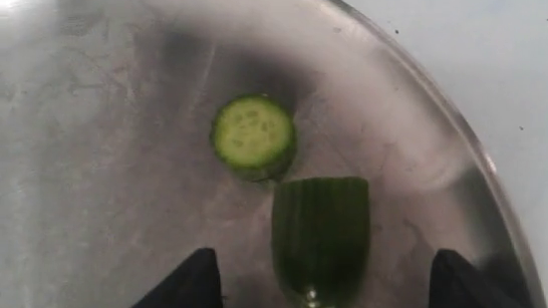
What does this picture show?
Two cut pieces of a green vegetable that looks like cucumber lie on a round, shiny grey plate or tray, with dark gripper tips at the bottom edge.
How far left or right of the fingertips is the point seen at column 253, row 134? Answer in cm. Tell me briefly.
Close to 2.0 cm to the left.
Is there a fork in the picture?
No, there is no fork in view.
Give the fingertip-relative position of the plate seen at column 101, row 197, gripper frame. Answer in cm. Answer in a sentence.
Move 6.5 cm to the left, 0.9 cm up and 3.0 cm forward.
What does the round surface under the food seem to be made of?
It seems to be made of metal, perhaps stainless steel.
